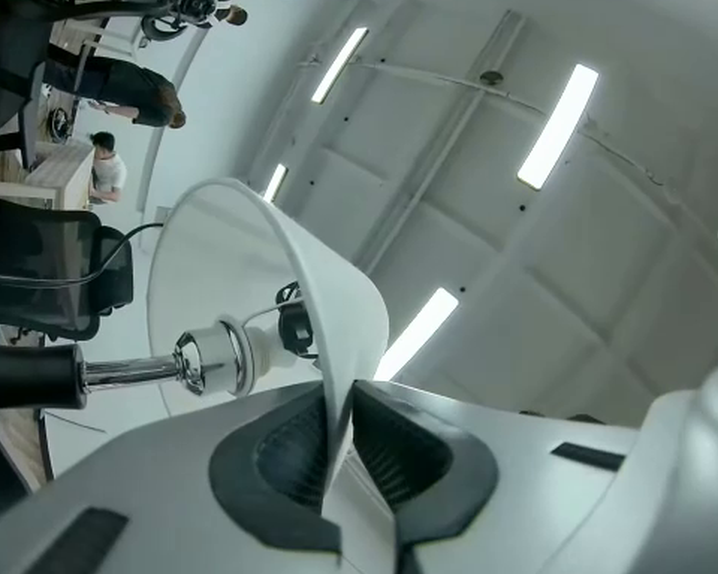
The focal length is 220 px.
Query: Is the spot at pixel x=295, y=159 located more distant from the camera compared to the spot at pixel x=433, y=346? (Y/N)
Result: Y
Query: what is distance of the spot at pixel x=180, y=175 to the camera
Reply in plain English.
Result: Maybe 2.67 meters.
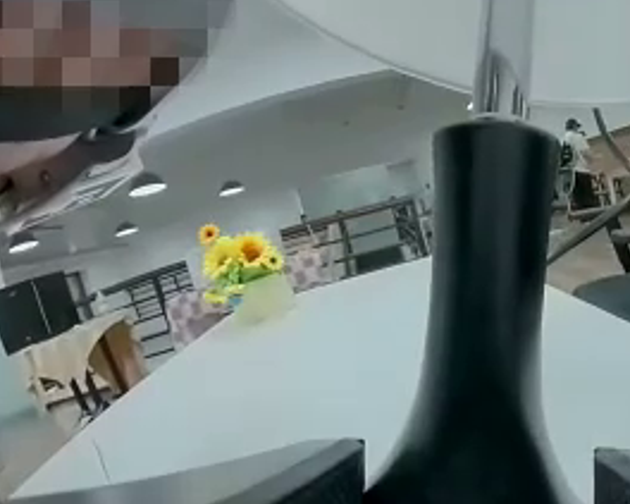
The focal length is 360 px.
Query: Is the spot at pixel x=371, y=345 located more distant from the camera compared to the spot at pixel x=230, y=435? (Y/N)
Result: Y
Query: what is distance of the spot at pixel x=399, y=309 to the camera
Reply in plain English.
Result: Maybe 0.49 meters.
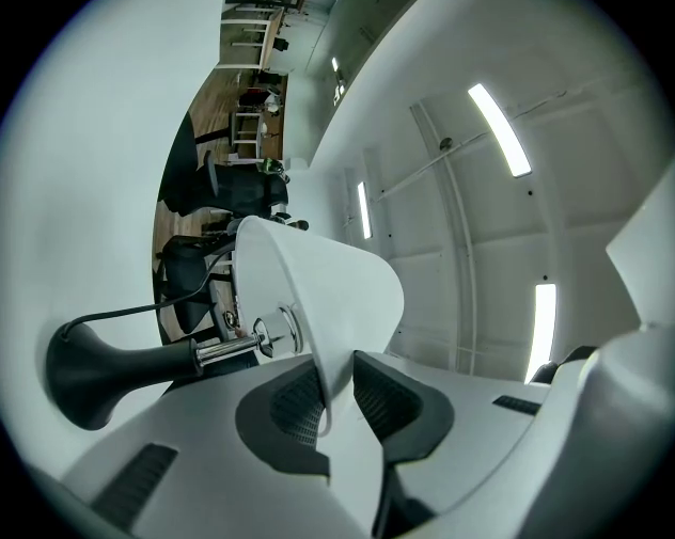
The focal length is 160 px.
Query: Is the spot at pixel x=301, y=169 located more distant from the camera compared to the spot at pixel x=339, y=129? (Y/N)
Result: Y
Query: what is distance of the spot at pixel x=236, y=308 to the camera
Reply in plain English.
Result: Maybe 3.20 meters.
